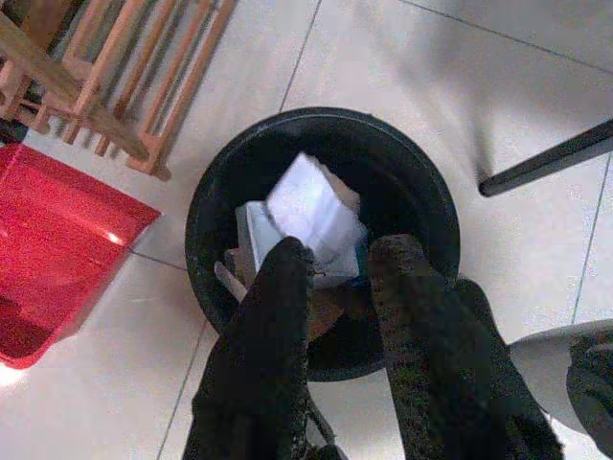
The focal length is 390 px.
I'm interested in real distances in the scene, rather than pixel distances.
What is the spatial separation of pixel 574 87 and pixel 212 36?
1.922 feet

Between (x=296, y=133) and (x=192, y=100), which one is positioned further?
(x=192, y=100)

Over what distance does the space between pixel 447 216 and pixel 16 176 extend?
0.627 meters

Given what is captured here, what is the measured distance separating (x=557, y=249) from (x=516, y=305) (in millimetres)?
111

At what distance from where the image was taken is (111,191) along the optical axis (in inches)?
23.89

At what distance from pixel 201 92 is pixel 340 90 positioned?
218 mm

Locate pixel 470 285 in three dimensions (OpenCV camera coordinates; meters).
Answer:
(0.245, 0.083, 0.586)

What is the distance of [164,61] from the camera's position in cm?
60.4

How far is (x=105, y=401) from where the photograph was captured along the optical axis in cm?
54.5

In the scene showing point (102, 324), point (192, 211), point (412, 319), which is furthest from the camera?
point (102, 324)

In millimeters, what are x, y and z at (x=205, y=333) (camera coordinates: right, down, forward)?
(-151, 153, 572)

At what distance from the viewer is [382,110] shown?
24.08 inches

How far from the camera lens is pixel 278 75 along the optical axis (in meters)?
0.621

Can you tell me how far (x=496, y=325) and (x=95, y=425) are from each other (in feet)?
1.959

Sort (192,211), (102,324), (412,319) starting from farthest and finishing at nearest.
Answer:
(102,324), (192,211), (412,319)

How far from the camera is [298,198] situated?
0.445 m

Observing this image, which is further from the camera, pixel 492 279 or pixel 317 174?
pixel 492 279

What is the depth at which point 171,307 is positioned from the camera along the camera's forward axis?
57.0cm

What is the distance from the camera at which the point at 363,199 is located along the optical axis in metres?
0.503

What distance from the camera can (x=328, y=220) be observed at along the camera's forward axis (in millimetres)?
453

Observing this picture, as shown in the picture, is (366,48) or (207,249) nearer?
(207,249)

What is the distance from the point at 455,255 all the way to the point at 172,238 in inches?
15.62

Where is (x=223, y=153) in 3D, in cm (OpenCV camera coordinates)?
(-8.2, -7.3, 37.6)
